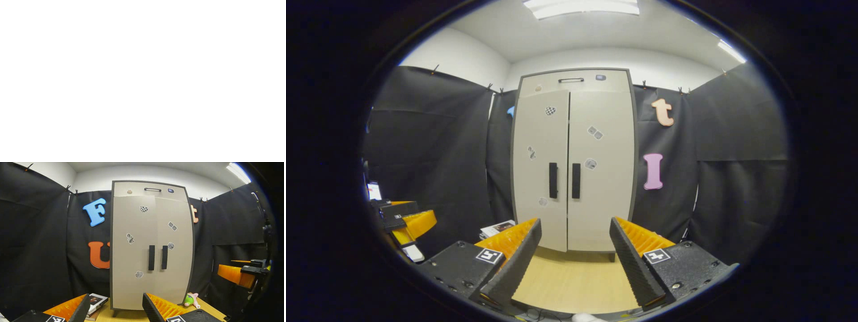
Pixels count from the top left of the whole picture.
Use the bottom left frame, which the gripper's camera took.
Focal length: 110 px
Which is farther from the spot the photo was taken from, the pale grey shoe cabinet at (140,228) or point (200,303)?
Comparing the pale grey shoe cabinet at (140,228) with point (200,303), the object at greater depth is point (200,303).
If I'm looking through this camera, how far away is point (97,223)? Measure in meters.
Point (97,223) has a depth from the camera of 0.976 m.
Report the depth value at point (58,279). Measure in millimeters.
Point (58,279) sits 667 mm from the camera.
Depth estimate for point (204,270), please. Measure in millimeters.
Along the camera's viewing axis, point (204,270) is 1152 mm out.
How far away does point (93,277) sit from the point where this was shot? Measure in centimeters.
In camera coordinates, point (93,277) has a depth of 89.8 cm.
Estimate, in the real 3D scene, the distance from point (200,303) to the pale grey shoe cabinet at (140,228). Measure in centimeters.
In the real scene, point (200,303) and the pale grey shoe cabinet at (140,228) are separated by 92.2 cm, point to point.
